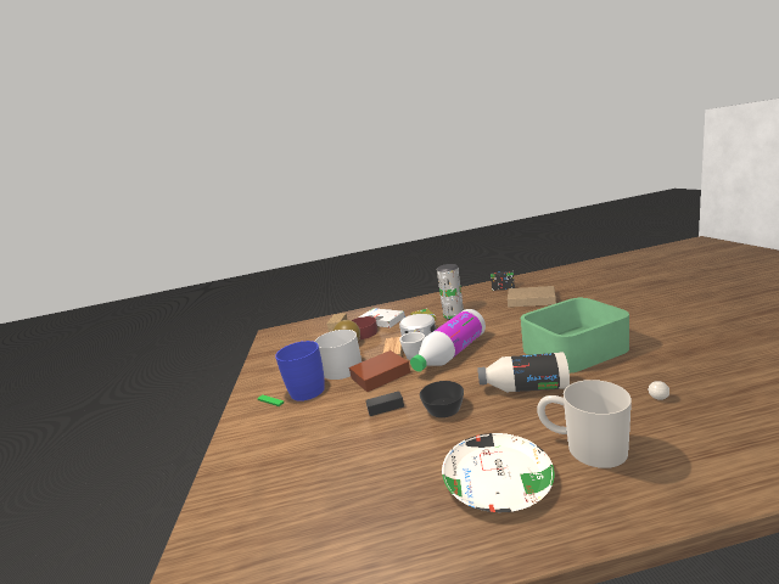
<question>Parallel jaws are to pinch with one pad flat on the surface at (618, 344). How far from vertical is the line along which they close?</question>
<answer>90°</answer>
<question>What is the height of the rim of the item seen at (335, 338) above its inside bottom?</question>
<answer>69 millimetres</answer>
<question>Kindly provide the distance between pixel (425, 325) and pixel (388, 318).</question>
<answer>148 millimetres</answer>
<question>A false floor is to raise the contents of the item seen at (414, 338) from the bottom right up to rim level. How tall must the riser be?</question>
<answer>42 millimetres</answer>
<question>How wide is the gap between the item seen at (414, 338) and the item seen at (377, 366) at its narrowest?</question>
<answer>22 millimetres</answer>
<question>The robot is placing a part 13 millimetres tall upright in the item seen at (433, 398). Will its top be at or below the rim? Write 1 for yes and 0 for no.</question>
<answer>1</answer>
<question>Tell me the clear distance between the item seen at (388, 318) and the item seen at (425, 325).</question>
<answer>50 millimetres</answer>
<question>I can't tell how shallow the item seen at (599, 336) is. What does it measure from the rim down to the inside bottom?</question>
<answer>64 millimetres</answer>
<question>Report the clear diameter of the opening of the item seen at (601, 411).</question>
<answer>75 millimetres</answer>
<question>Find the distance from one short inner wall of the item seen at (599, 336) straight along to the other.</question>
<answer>148 millimetres</answer>
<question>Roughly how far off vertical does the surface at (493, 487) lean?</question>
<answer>90°</answer>
